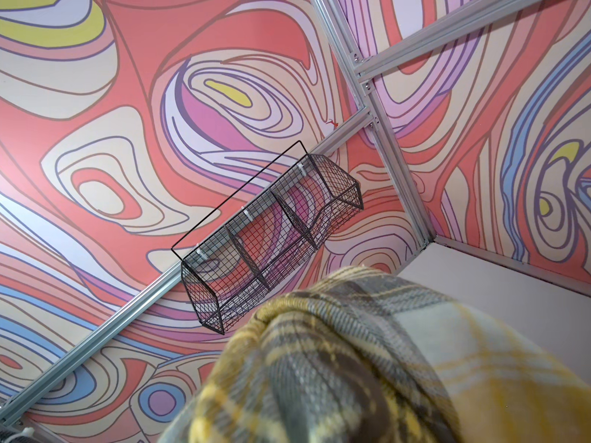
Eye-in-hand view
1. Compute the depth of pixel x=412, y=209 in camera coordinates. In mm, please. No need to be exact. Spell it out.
Seven hundred twenty-seven millimetres.
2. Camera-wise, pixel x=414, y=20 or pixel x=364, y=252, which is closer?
Pixel x=414, y=20.
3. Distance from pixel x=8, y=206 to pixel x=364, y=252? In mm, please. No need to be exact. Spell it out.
Seven hundred ninety-five millimetres.
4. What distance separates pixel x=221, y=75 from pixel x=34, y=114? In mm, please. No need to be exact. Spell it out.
Three hundred forty millimetres.
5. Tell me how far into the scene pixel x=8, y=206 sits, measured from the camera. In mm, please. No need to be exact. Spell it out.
Four hundred five millimetres.
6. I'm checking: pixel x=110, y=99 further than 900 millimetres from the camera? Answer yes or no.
No.
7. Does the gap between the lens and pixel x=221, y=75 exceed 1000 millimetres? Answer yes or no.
No.
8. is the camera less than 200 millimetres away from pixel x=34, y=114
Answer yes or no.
No.
